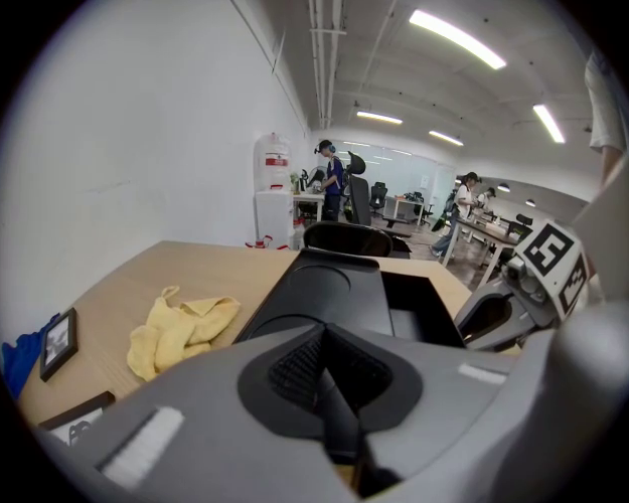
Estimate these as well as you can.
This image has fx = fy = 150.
Q1. Which is the far one, pixel (195, 220) or pixel (375, 304)?
A1. Of the pair pixel (195, 220) and pixel (375, 304), the one farther out is pixel (195, 220).

Q2. Is pixel (286, 148) farther from the camera than pixel (397, 327), or is it the other way around?
A2. Given pixel (286, 148) and pixel (397, 327), the farther one from the lens is pixel (286, 148).

Q3. What's the range from the camera to pixel (210, 157), in centimeters?
A3. The camera is separated from pixel (210, 157) by 63.0 centimetres.

Q4. I'd like to know the distance between pixel (352, 344) and pixel (375, 304). Measure in centimeters.
A4. Measured in 3D, the distance from pixel (352, 344) to pixel (375, 304) is 10.0 centimetres.

Q5. which of pixel (352, 344) and pixel (365, 151) does the camera see from farther away
A5. Of the pair pixel (352, 344) and pixel (365, 151), the one farther out is pixel (365, 151).

